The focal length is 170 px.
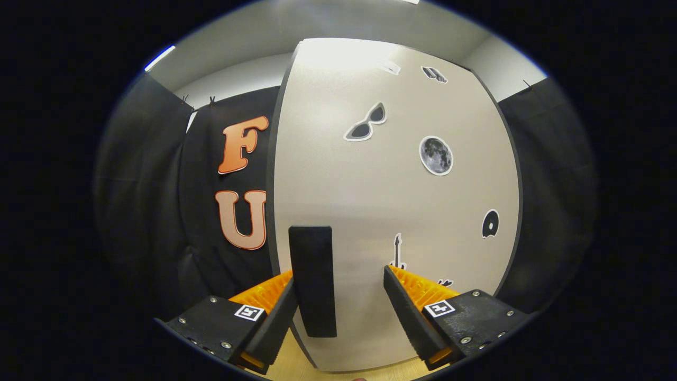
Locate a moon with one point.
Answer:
(436, 155)

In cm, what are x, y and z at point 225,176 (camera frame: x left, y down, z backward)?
(58.1, -11.8, -70.8)

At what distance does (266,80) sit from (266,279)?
130.2cm

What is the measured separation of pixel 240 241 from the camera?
69.9cm

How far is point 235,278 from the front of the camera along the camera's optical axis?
2.280ft

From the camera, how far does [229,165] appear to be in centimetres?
71.0

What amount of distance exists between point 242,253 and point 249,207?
269mm

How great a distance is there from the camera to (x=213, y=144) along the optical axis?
71.4cm

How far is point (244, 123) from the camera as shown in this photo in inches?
28.46

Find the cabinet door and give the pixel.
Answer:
(391, 201)

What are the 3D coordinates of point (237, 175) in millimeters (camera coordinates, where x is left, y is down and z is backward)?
(501, -117, -708)

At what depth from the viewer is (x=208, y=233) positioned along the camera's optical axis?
69.0cm

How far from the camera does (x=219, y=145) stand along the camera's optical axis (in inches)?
28.16

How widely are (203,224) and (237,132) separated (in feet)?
1.894

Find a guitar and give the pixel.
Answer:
(397,251)

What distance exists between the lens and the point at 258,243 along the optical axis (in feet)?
2.288

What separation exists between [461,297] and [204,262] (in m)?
1.050
